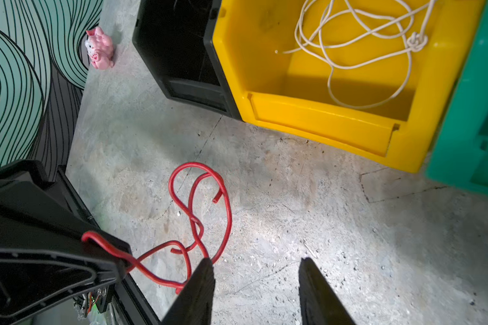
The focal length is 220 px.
Would the horizontal pixel coordinate of the centre be larger than that of the pink toy?
=> yes
In which direction, right or left, would the yellow bin seen at x=322, y=119 travel across the frame if it were taken away from the middle?
=> right
